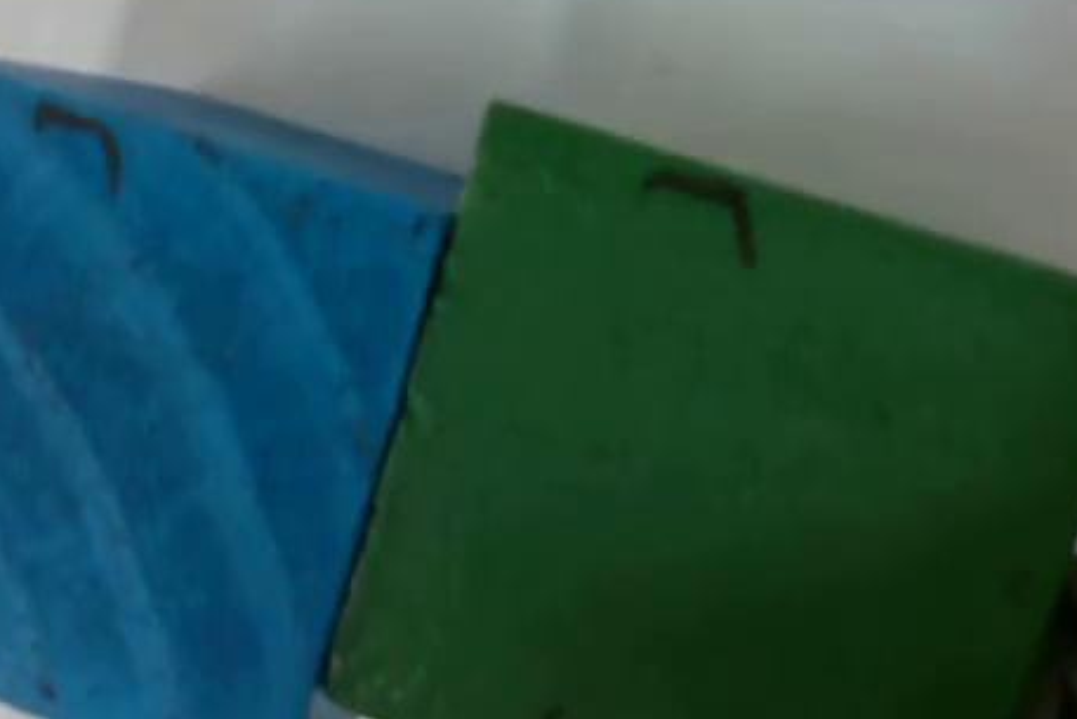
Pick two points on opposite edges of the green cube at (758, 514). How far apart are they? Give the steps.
Actual span ≈ 5.0 cm
Opposite edges: (409, 409), (1052, 604)
Span in pixels = √((1052 - 409)² + (604 - 409)²) = 672 px
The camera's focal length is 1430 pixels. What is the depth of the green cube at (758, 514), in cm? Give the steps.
Distance from the camera = focal length · actual span / span in pixels = 1430 · 5.0 / 672 = 10.6 cm
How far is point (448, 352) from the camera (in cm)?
11.1
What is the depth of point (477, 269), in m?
0.111
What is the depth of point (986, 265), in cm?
10.4
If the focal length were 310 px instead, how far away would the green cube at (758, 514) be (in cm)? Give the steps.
Distance from the camera = focal length · actual span / span in pixels = 310 · 5.0 / 672 = 2.3 cm
